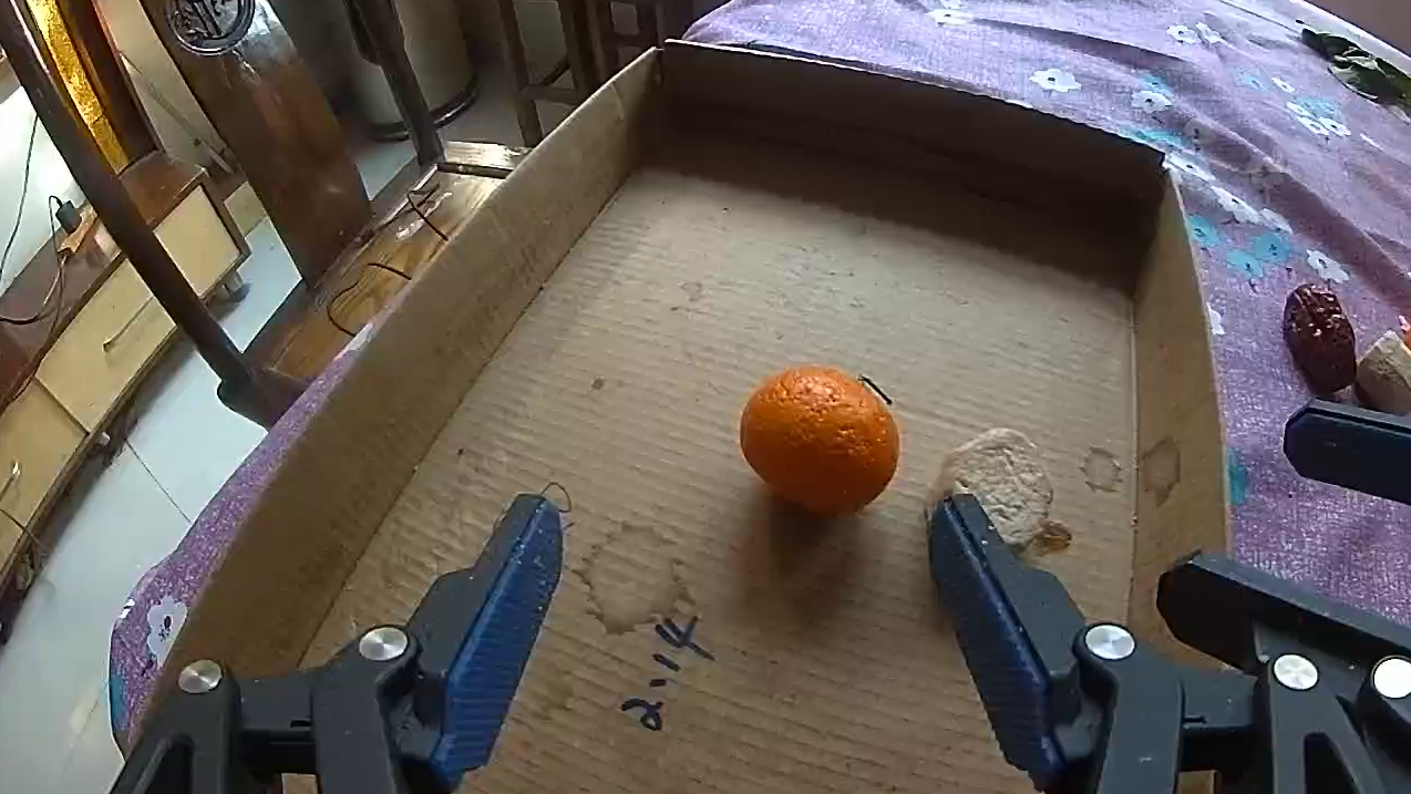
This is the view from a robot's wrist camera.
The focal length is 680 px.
Input: Would the robot find the orange @ (819,436) narrow enough for its fingers, which open to 2 centimeters? Format: JSON
Output: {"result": false}
Input: is the orange @ (819,436) closer to the camera than the shallow brown cardboard tray @ (733,216) or farther? one word please
Format: JSON
Output: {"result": "closer"}
Input: The orange @ (819,436) remains still. In the picture, must the shallow brown cardboard tray @ (733,216) travel down or up to get to it? Format: JSON
Output: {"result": "down"}
